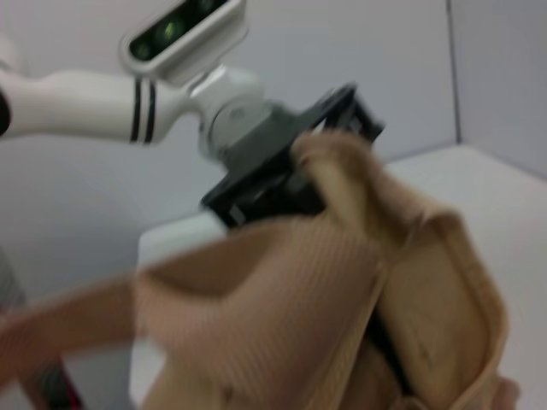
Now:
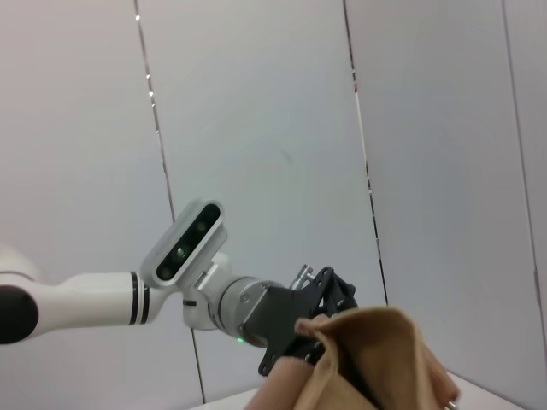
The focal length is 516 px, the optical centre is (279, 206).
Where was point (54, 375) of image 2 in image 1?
[89, 171]
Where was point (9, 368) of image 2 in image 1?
[41, 164]
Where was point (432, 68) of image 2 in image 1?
out of view
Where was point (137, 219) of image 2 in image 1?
out of view
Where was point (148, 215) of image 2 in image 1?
out of view
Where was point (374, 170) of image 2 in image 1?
out of view
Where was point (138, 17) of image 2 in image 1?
out of view
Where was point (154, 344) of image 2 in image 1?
[191, 139]
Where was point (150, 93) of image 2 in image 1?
out of view
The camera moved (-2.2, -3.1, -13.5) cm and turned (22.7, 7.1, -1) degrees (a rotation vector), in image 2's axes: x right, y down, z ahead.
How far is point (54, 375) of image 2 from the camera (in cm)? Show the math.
In image 1: (89, 171)
Lens distortion: small
Without the rotation = (89, 171) rotated by (-22.7, -7.1, 1) degrees = (-2, 382)
Disparity in x = -2 - 54 = -56 px
Pixels from centre = -2 - 279 = -281 px
Depth = (focal length * move right - pixels from centre * move ahead) / disparity = (516 * (-2.2) - (-281) * (-13.5)) / (-56) = (-1135.2 - 3793.5) / (-56) = -4928.7 / (-56) = 88.0 cm
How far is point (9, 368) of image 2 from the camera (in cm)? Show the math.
In image 1: (41, 164)
Lens distortion: small
Without the rotation = (41, 164) rotated by (-22.7, -7.1, 1) degrees = (-58, 374)
Disparity in x = -58 - 9 = -67 px
Pixels from centre = -58 - 279 = -337 px
Depth = (focal length * move right - pixels from centre * move ahead) / disparity = (516 * (-2.2) - (-337) * (-13.5)) / (-67) = (-1135.2 - 4549.5) / (-67) = -5684.7 / (-67) = 84.8 cm
